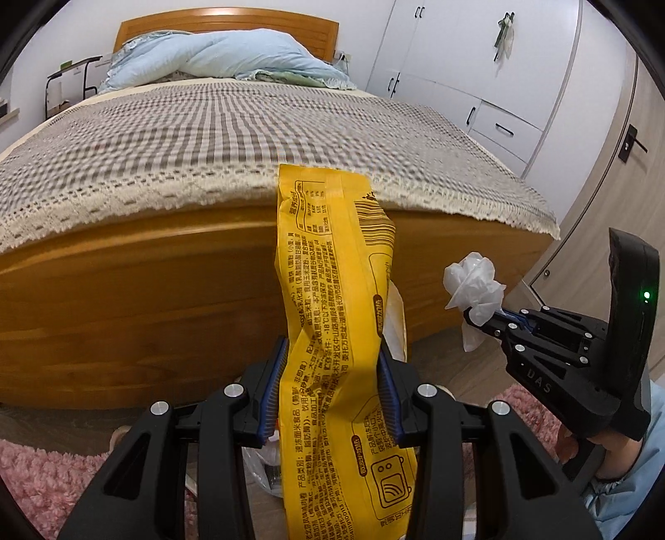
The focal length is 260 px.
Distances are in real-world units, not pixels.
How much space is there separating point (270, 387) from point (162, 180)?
15.9 cm

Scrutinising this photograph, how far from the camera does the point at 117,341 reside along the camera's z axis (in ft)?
0.608

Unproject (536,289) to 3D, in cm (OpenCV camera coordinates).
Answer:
(100.6, 5.0, 94.3)

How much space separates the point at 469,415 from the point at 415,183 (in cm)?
22.5

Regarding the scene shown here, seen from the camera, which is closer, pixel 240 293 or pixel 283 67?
pixel 240 293

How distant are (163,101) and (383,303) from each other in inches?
21.21

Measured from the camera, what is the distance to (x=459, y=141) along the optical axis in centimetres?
66.5

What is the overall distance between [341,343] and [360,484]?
63 mm

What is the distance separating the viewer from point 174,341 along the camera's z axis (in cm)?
22.4

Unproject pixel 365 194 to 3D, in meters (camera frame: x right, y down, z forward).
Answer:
(0.022, -0.050, 0.144)

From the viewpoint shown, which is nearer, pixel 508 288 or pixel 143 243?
pixel 143 243

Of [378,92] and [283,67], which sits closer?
[283,67]

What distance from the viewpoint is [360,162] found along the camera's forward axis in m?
0.223

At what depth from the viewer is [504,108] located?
86.2 cm

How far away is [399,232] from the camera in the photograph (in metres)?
0.237

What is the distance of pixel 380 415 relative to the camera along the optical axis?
10.1 centimetres

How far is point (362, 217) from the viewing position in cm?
13.2

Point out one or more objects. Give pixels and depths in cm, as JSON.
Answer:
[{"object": "wooden bed", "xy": [137, 299], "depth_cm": 16.7}]
